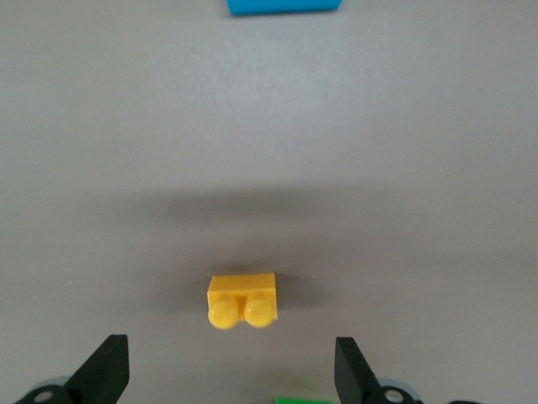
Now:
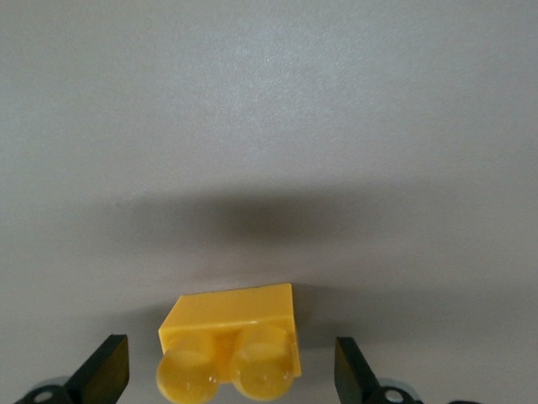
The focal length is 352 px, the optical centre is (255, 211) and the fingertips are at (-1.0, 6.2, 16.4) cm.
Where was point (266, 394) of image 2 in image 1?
[261, 324]
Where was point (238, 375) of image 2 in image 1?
[248, 315]
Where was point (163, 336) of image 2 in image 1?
[209, 295]
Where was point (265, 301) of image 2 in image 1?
[259, 281]
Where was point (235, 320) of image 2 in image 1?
[245, 289]
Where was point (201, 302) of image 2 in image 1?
[226, 280]
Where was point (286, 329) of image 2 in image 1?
[271, 295]
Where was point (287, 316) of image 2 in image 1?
[271, 288]
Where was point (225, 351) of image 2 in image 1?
[241, 304]
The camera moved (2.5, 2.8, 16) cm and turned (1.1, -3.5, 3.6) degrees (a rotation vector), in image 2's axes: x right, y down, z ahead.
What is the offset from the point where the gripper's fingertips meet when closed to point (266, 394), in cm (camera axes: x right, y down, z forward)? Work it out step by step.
Same point in image 1: (261, 324)
Lens distortion: small
Corrected for the turn = (261, 324) rotated by (-1.1, 3.5, -3.6) degrees = (290, 331)
Shift in y = 331 - 394 = -63 px
Pixels from centre = 331 - 211 = 120 px
Depth = (focal length * move down - pixels from centre * move ahead) / shift = (352 * 2.8 - 120 * 16) / (-63) = (985.6 - 1920) / (-63) = -934.4 / (-63) = 14.8 cm
Right of the camera = (x - centre x) * depth / focal length = (266 - 255) * 14.8 / 352 = 0.5 cm
Down from the camera = (y - centre y) * depth / focal length = (394 - 211) * 14.8 / 352 = 7.7 cm
From the fingertips = (right, down, depth) - fingertips = (0.5, 7.7, 14.8) - (-1.0, 6.2, 16.4) = (1.5, 1.5, -1.6) cm
Would the fingertips close on that exact spot? maybe
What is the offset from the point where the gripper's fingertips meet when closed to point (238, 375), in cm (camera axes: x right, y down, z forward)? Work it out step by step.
Same point in image 1: (248, 315)
Lens distortion: small
Corrected for the turn = (248, 315) rotated by (-1.1, 3.5, -3.6) degrees = (276, 322)
Shift in y = 322 - 375 = -53 px
Pixels from centre = 322 - 211 = 111 px
Depth = (focal length * move down - pixels from centre * move ahead) / shift = (352 * 2.8 - 111 * 16) / (-53) = (985.6 - 1776) / (-53) = -790.4 / (-53) = 14.9 cm
Right of the camera = (x - centre x) * depth / focal length = (238 - 255) * 14.9 / 352 = -0.7 cm
Down from the camera = (y - centre y) * depth / focal length = (375 - 211) * 14.9 / 352 = 6.9 cm
From the fingertips = (right, down, depth) - fingertips = (-0.7, 6.9, 14.9) - (-1.0, 6.2, 16.4) = (0.3, 0.7, -1.5) cm
Would the fingertips close on that exact spot? yes
